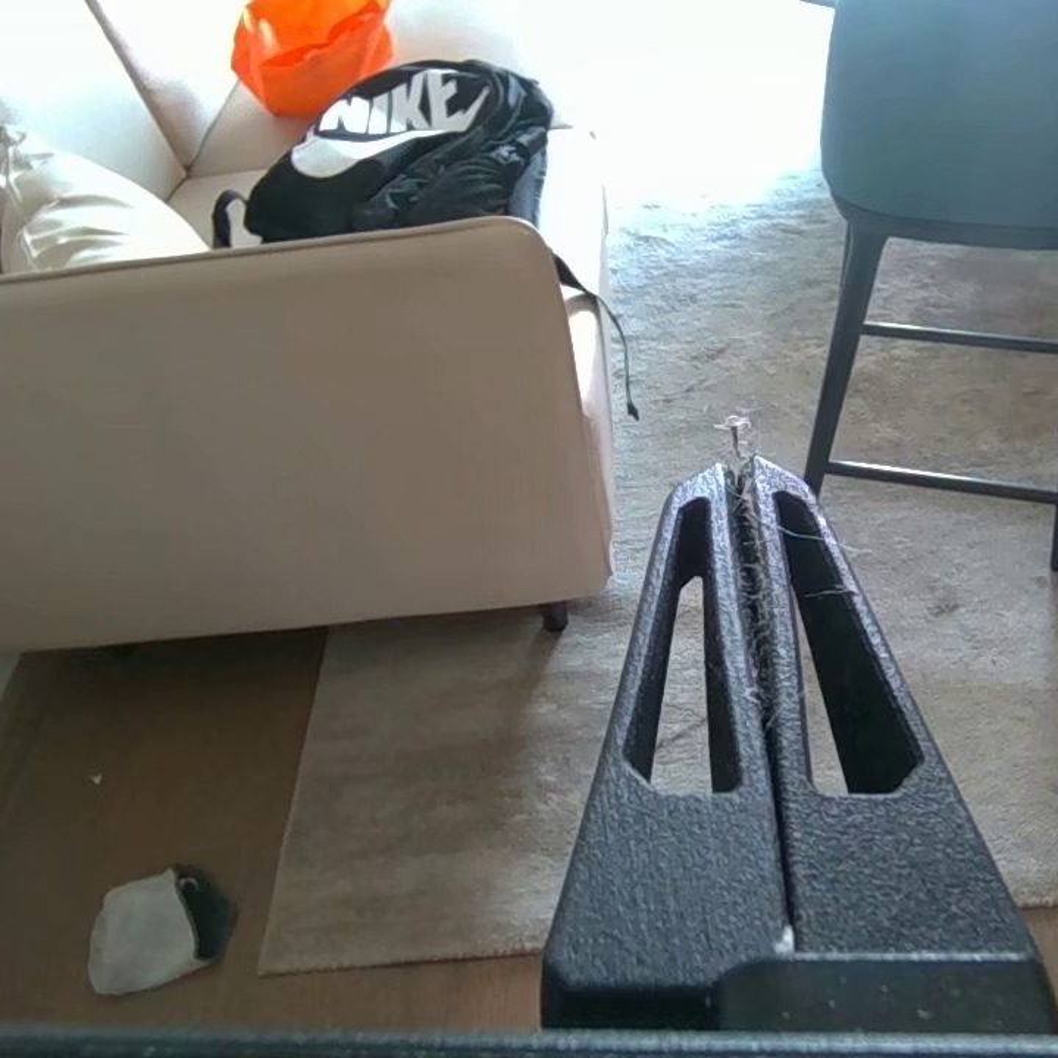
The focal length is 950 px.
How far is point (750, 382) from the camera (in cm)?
166.3
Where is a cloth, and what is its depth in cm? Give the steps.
Pixel: (138, 935)
Endpoints: (140, 879), (175, 980)
Size in the image = √((175 - 140)² + (980 - 879)²) = 107 px
True size ≈ 12.3 cm
Distance from the camera = focal length × true size / size in the image = 950 × 12.3 / 107 = 109.2 cm
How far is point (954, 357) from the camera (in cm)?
166.5
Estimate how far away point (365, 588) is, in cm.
116.4
